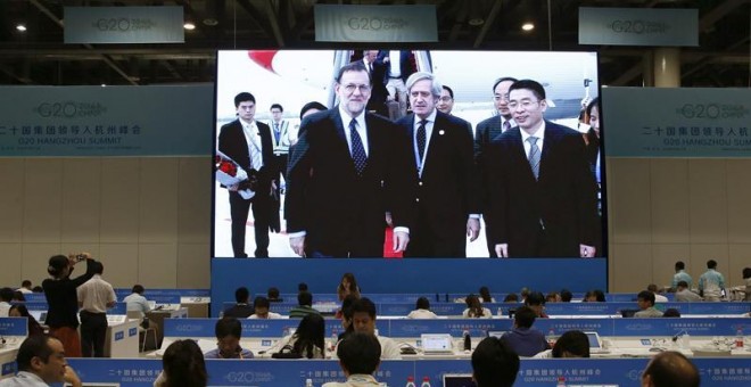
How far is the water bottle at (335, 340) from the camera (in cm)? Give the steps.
Endpoints: (341, 331), (329, 351)
Real span: about 22.9 cm
Apparent span = sqrt((341 - 329)^2 + (351 - 331)^2) = 23 px
Focal length: about 780 px
Depth = focal length * real span / apparent span = 780 * 22.9 / 23 = 776.6 cm
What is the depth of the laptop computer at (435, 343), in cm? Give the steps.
Endpoints: (420, 343), (453, 343)
Real span: about 30.5 cm
Apparent span = 453 - 420 = 33 px
Depth = focal length * real span / apparent span = 780 * 30.5 / 33 = 720.9 cm
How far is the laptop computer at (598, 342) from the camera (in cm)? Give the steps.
Endpoints: (584, 331), (609, 353)
Real span: about 31.0 cm
Apparent span = sqrt((609 - 584)^2 + (353 - 331)^2) = 33 px
Depth = focal length * real span / apparent span = 780 * 31.0 / 33 = 732.7 cm
